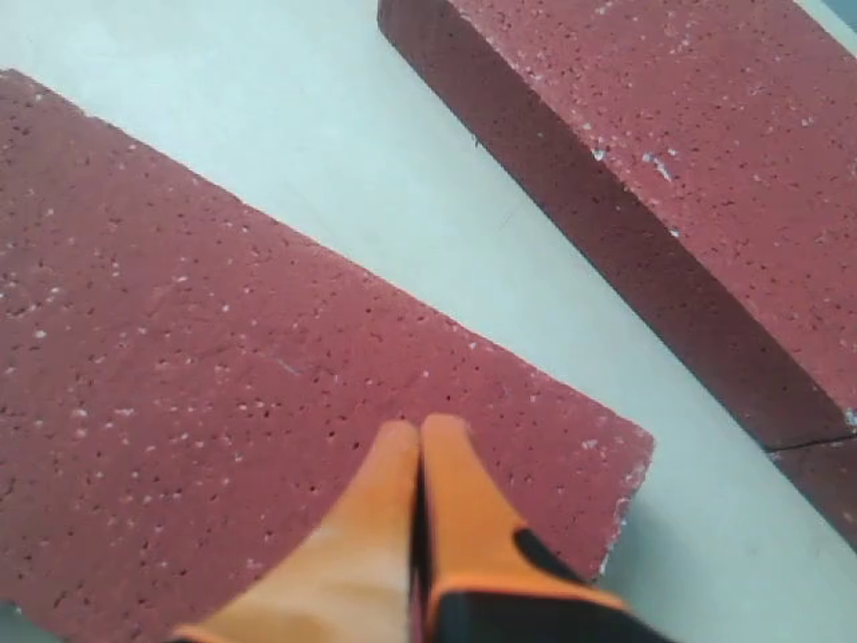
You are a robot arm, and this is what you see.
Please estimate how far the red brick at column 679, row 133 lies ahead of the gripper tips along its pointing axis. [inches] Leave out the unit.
5.3
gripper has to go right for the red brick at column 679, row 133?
yes
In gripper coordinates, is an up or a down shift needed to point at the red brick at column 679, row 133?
up
